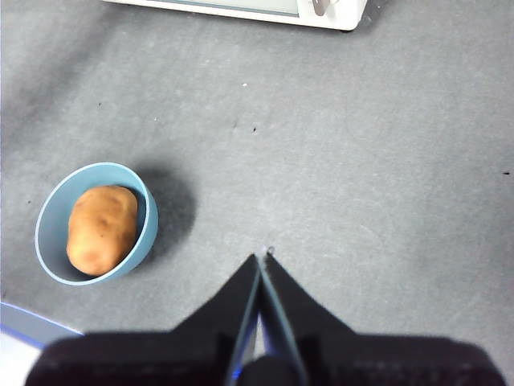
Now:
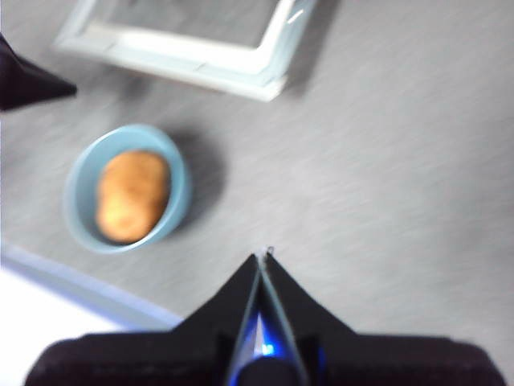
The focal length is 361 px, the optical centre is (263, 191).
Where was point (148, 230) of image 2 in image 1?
[116, 262]
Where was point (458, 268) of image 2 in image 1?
[409, 295]
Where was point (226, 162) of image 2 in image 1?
[196, 197]
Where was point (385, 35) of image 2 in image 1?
[340, 87]
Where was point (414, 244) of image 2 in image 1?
[369, 273]
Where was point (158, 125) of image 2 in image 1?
[128, 164]
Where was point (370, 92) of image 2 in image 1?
[328, 135]
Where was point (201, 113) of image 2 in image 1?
[172, 152]
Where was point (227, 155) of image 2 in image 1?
[197, 191]
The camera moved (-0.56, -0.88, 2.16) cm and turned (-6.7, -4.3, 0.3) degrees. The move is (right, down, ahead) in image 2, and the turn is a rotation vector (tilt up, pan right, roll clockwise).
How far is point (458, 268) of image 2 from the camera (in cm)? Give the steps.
Same point in image 1: (409, 295)
Lens distortion: small
Corrected for the turn = (409, 295) rotated by (6.7, 4.3, -0.3) degrees = (438, 252)
Parallax in x = 438 - 458 = -20 px
Pixels from centre = 438 - 263 = 175 px
Depth = (focal length * move right - pixels from centre * move ahead) / parallax = (361 * (-0.56) - 175 * 2.16) / (-20) = (-202.16 - 378) / (-20) = -580.16 / (-20) = 29.0 cm
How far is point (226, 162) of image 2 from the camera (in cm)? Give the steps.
Same point in image 1: (196, 197)
Lens distortion: small
Corrected for the turn = (196, 197) rotated by (6.7, 4.3, -0.3) degrees = (223, 155)
Parallax in y = 155 - 162 = -7 px, too small to triangulate
Depth by eye ~ 37.4 cm
